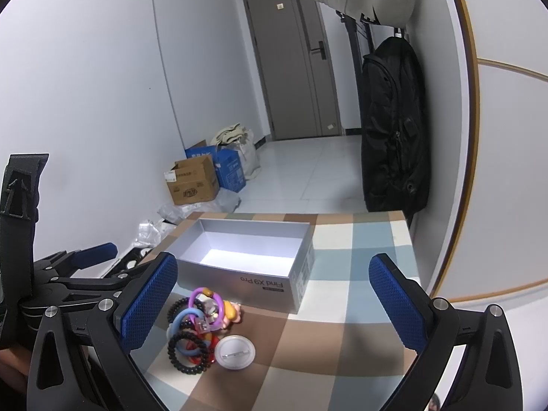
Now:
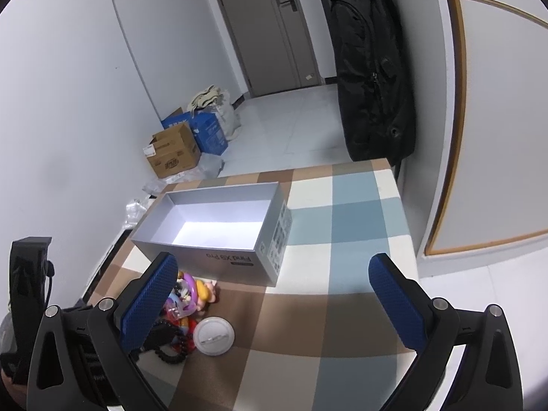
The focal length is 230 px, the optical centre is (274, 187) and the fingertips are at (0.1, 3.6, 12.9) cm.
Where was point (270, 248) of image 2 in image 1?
[298, 278]
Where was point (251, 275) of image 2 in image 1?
[277, 301]
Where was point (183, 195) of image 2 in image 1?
[213, 223]
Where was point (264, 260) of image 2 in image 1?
[294, 288]
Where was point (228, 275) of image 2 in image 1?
[253, 300]
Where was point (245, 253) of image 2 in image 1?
[279, 280]
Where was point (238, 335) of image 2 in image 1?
[258, 353]
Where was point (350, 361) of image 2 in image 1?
[362, 380]
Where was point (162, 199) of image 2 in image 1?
[194, 224]
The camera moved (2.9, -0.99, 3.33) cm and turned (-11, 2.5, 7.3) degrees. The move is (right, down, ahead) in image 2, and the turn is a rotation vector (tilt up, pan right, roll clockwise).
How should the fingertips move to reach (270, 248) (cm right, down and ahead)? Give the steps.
In image 1: (298, 278)
Lens distortion: too large to triangulate
Depth by eye ≈ 21.7 cm
Right of the camera = (x - centre x) · depth / focal length = (270 - 274) · 21.7 / 230 = -0.4 cm
Down from the camera = (y - centre y) · depth / focal length = (248 - 187) · 21.7 / 230 = 5.8 cm
Offset = (right, down, depth) - fingertips = (-0.4, 5.8, 21.7) - (0.1, 3.6, 12.9) = (-0.5, 2.2, 8.8) cm
Between the fingers? no
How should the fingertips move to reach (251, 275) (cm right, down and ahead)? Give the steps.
In image 1: (277, 301)
Lens distortion: too large to triangulate
Depth by eye ≈ 21.4 cm
Right of the camera ≈ -2.3 cm
Down from the camera ≈ 8.6 cm
Offset = (right, down, depth) - fingertips = (-2.3, 8.6, 21.4) - (0.1, 3.6, 12.9) = (-2.4, 5.0, 8.5) cm
Between the fingers? no
